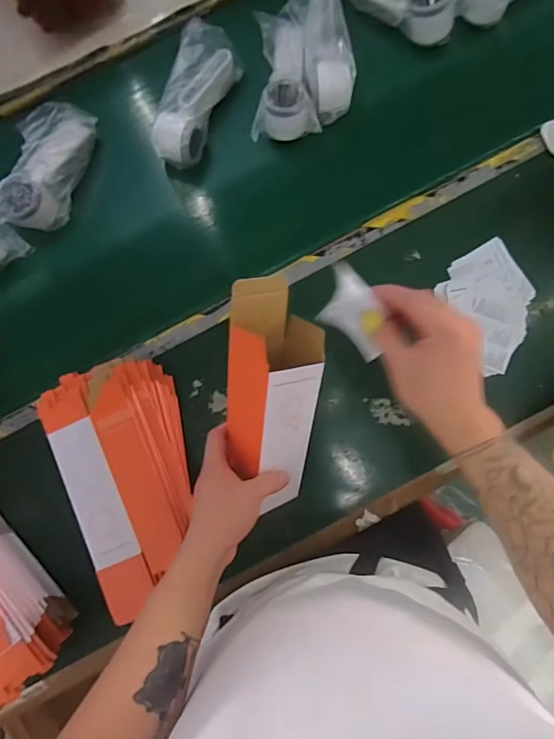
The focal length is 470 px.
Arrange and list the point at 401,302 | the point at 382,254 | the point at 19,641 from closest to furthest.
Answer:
1. the point at 401,302
2. the point at 19,641
3. the point at 382,254

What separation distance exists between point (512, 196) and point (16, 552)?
2.593 ft

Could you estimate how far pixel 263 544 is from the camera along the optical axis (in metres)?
0.60

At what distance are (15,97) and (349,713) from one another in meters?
0.83

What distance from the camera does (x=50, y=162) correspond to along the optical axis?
63.0cm

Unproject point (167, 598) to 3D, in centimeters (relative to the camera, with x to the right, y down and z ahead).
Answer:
(-9.2, 19.2, 39.7)

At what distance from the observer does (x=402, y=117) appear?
28.75 inches

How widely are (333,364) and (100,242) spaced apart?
16.01 inches

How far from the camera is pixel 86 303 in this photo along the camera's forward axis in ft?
2.35

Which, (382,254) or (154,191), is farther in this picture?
(154,191)

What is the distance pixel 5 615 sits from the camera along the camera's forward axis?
52.5 cm

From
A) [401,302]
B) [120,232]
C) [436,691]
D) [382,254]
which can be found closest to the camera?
[436,691]

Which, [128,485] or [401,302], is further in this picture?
[128,485]

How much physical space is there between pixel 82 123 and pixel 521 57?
0.63 m

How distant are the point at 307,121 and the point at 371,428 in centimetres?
41.7

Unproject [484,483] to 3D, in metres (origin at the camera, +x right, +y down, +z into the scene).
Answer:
(0.160, 0.088, 0.365)

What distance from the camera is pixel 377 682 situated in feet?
0.86

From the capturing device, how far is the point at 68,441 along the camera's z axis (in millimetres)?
580

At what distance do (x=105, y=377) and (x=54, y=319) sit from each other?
174 millimetres

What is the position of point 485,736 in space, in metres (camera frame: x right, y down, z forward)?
(0.095, 0.167, 0.215)

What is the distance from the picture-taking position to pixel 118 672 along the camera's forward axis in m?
0.37

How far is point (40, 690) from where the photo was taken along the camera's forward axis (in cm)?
60.1
